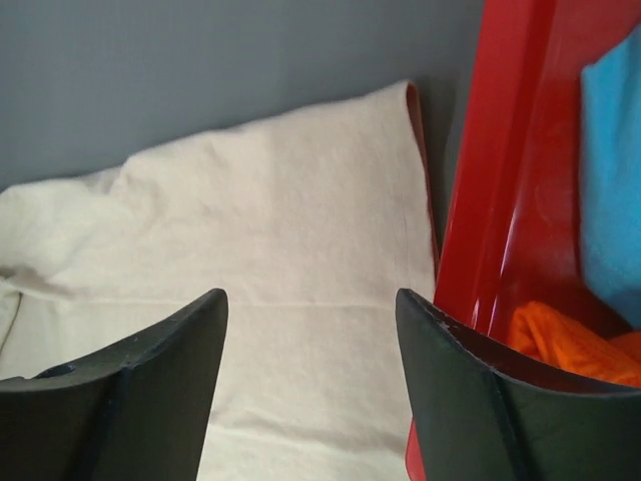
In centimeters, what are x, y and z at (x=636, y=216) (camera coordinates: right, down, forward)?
(12.3, -1.1, 15.1)

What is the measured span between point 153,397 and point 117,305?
0.982ft

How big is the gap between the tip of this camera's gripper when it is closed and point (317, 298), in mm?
102

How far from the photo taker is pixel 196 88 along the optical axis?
261 mm

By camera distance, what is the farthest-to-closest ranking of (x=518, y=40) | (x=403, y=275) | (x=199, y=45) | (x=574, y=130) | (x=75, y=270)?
(x=75, y=270) > (x=199, y=45) > (x=403, y=275) > (x=574, y=130) > (x=518, y=40)

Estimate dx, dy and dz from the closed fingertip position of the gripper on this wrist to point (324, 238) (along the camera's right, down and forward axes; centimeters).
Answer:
(0.6, -2.3, 9.0)

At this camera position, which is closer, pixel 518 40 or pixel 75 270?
pixel 518 40

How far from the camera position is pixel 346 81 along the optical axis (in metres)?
0.215

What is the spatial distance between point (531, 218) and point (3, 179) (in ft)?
1.525

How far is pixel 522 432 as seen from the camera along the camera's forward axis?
0.193ft

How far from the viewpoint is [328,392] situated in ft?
0.856

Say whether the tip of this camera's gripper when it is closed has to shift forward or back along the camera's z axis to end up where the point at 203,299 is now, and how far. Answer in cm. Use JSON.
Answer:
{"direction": "back", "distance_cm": 2.0}

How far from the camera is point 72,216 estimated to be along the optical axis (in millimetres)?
342

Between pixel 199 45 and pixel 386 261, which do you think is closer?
pixel 386 261

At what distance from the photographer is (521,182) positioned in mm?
184

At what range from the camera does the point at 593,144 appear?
0.522 ft

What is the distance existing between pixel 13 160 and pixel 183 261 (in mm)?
226

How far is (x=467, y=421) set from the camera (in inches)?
3.15

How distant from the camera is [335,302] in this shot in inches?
9.64

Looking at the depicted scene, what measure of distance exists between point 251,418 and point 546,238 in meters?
0.237

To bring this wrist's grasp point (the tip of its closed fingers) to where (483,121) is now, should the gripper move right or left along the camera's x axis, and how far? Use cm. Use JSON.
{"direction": "right", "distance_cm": 5.6}

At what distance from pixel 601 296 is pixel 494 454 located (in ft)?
0.433

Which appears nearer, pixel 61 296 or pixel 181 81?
pixel 181 81

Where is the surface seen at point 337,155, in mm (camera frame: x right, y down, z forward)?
(9, -50, 224)

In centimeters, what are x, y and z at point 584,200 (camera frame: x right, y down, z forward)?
(11.2, -1.8, 16.5)

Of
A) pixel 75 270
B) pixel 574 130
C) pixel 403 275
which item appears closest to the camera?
pixel 574 130

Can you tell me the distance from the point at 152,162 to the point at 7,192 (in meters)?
0.205
